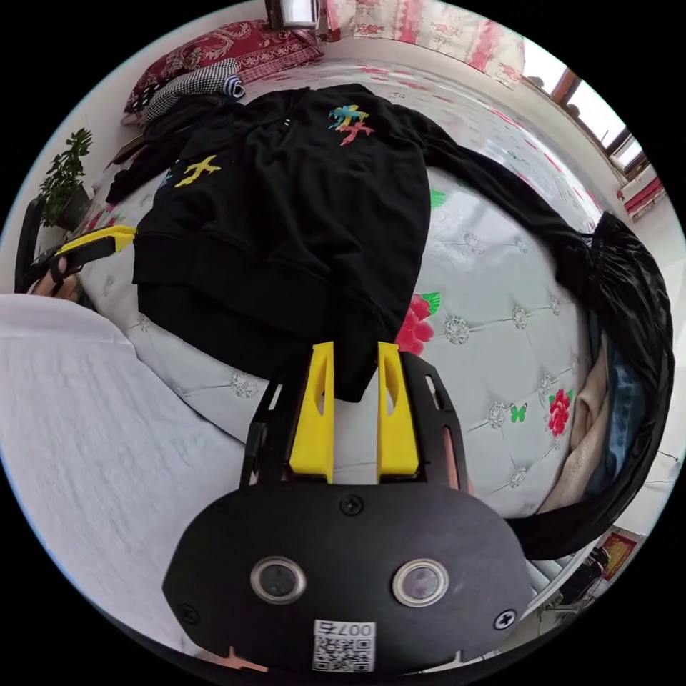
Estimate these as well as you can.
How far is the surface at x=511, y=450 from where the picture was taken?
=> Approximately 0.246m
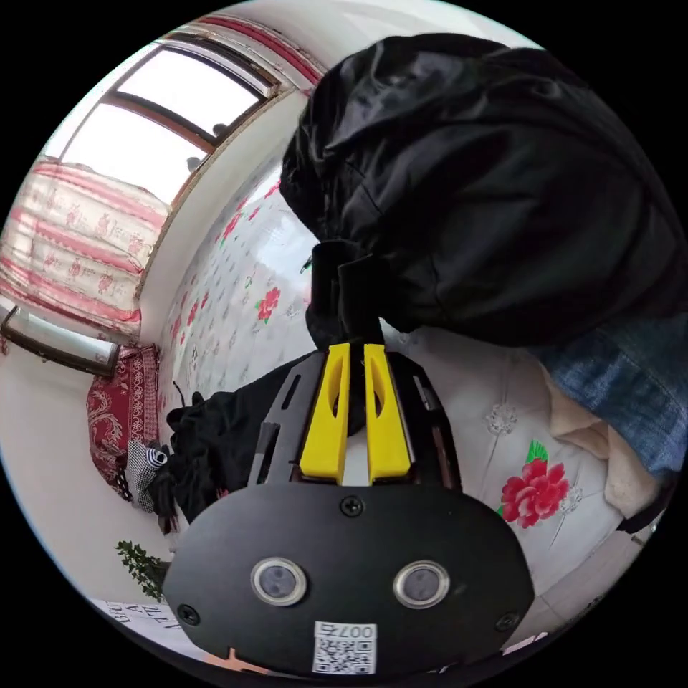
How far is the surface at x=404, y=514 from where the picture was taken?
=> Approximately 0.042m
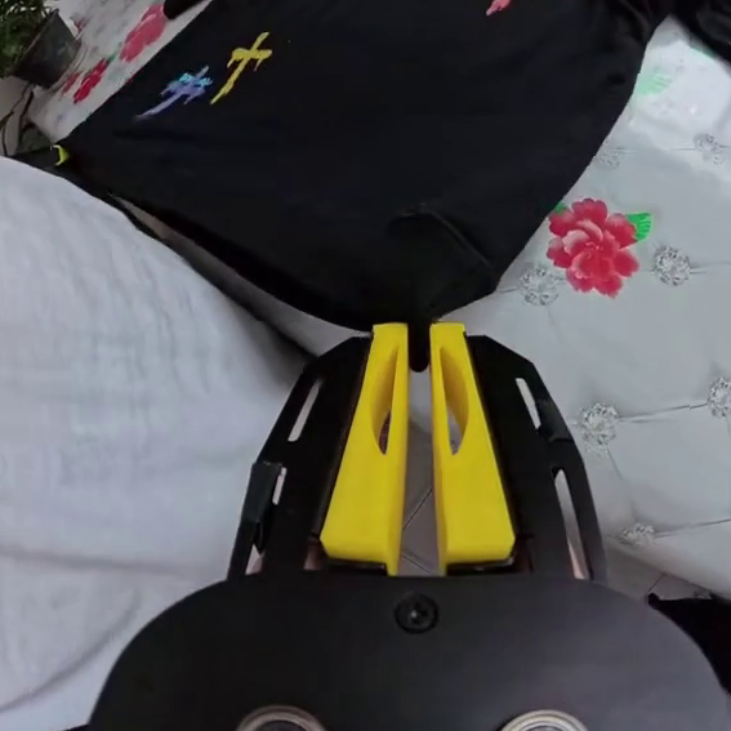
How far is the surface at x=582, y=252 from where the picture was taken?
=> Approximately 0.298m
